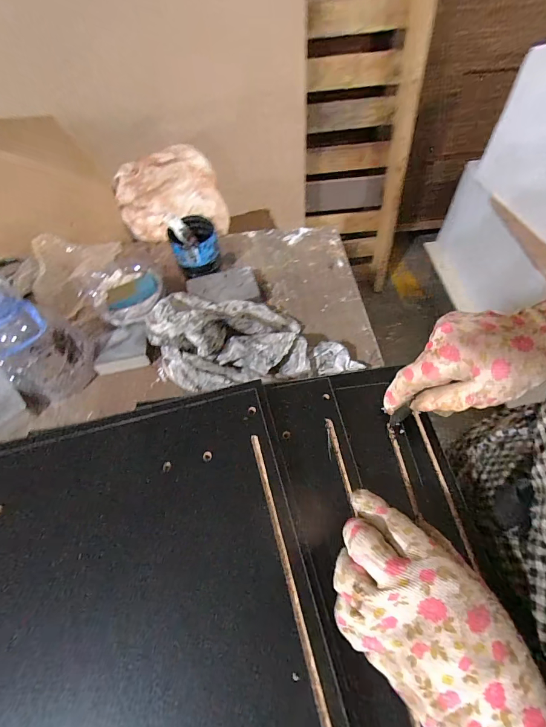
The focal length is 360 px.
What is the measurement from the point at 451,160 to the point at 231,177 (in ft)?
3.353

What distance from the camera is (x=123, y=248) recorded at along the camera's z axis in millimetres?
603

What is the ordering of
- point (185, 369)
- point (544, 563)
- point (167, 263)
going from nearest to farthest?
point (544, 563) → point (185, 369) → point (167, 263)

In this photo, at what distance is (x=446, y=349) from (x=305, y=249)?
37.4 cm

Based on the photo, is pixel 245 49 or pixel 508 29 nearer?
pixel 245 49

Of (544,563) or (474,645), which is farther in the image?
(544,563)

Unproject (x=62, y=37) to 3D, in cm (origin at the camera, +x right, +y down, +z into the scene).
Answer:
(-54.3, -84.1, 90.6)

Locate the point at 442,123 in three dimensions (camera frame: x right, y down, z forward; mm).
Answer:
(676, -964, 1433)

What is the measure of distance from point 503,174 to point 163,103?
1.156 meters

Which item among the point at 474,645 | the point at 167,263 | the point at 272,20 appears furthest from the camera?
the point at 272,20

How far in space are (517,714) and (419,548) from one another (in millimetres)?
80

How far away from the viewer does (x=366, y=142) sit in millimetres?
1334

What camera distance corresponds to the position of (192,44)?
1.011 metres

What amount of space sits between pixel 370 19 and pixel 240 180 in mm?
590

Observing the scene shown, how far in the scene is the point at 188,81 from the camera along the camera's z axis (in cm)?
111.2

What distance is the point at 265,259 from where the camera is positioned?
573 mm

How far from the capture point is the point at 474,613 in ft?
0.646

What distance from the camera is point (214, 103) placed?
1.189 meters

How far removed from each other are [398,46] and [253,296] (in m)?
1.192

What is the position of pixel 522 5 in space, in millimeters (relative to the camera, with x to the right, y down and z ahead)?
(868, -1251, 1249)

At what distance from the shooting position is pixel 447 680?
0.190 meters

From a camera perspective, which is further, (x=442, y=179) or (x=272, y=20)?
(x=442, y=179)

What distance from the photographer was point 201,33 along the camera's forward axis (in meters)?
0.984
